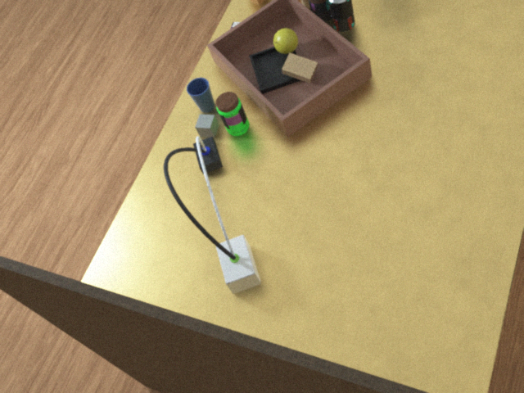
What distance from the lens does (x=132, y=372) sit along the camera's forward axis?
1.899 meters

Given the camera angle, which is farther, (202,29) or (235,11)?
(202,29)

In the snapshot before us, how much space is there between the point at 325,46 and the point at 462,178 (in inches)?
23.70

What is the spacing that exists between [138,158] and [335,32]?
1156 millimetres

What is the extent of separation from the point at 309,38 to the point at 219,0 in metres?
1.265

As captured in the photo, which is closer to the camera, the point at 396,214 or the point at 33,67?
the point at 396,214

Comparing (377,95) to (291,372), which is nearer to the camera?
(291,372)

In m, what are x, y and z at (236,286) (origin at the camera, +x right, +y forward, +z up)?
(-0.062, 1.522, -0.217)

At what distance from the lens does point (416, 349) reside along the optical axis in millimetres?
1379

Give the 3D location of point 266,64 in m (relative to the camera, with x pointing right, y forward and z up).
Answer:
(0.014, 1.908, 0.397)

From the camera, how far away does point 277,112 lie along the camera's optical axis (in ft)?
5.619

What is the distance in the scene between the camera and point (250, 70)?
6.286 ft

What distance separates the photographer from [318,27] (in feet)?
6.140

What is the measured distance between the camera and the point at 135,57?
2982 millimetres

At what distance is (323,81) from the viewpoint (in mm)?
1824

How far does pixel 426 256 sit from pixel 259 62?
0.799m

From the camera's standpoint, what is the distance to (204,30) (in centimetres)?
296.5
